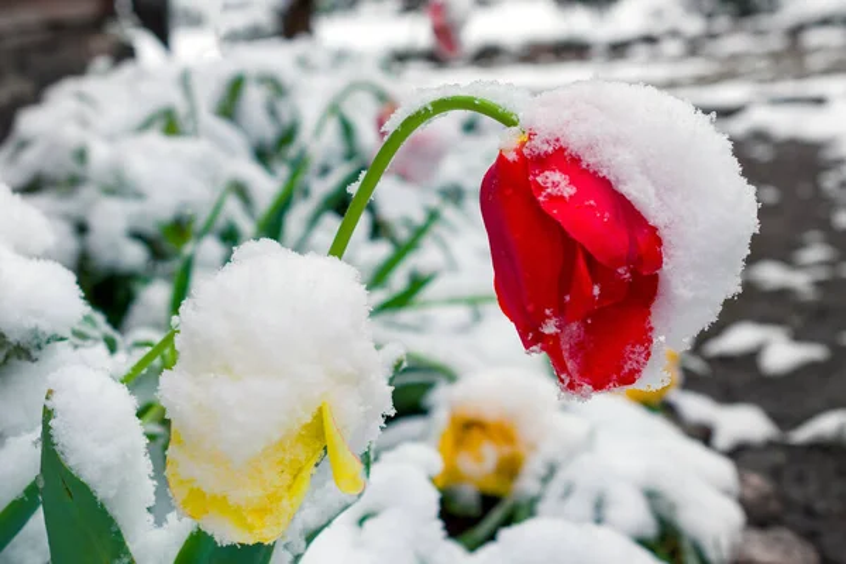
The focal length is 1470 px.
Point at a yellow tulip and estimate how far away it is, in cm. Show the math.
Pixel: (260, 480)
Endpoints: (176, 502), (354, 456)
Span in the image = √((354 − 176)² + (502 − 456)²) = 184 px
Actual span ≈ 4.0 cm
Depth = focal length × actual span ÷ span in the image = 1470 × 4.0 ÷ 184 = 32.0 cm
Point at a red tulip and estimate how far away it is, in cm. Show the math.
Pixel: (571, 267)
Endpoints: (520, 143), (622, 385)
Span in the image = √((622 − 520)² + (385 − 143)²) = 263 px
Actual span ≈ 6.3 cm
Depth = focal length × actual span ÷ span in the image = 1470 × 6.3 ÷ 263 = 35.2 cm
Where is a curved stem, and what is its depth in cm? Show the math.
Pixel: (395, 147)
Endpoints: (329, 250), (474, 96)
Span in the image = √((474 − 329)² + (250 − 96)²) = 212 px
Actual span ≈ 5.4 cm
Depth = focal length × actual span ÷ span in the image = 1470 × 5.4 ÷ 212 = 37.4 cm
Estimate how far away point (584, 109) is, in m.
0.35
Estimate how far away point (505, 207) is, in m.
0.35
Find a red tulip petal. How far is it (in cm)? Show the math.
Pixel: (525, 251)
Endpoints: (502, 155), (539, 343)
Span in the image = √((539 − 502)² + (343 − 155)²) = 192 px
Actual span ≈ 4.6 cm
Depth = focal length × actual span ÷ span in the image = 1470 × 4.6 ÷ 192 = 35.2 cm
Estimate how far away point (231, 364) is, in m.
0.32
